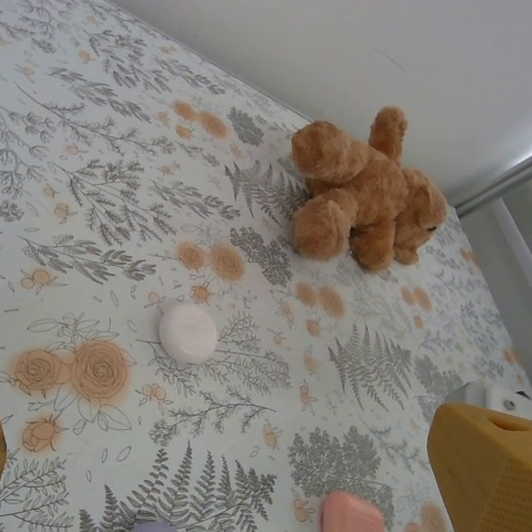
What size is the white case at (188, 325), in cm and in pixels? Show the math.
Actual size ≈ 4.7 cm
Edges: (188, 303), (188, 362)
Apparent size = 362 - 303 = 59 px
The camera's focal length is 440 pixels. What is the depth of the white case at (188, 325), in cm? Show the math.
Depth = focal length * actual size / apparent size = 440 * 4.7 / 59 = 35.1 cm
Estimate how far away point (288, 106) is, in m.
0.741
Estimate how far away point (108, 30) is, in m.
0.496
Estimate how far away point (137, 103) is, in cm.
46.3
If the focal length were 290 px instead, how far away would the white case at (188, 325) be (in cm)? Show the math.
Depth = focal length * actual size / apparent size = 290 * 4.7 / 59 = 23.1 cm
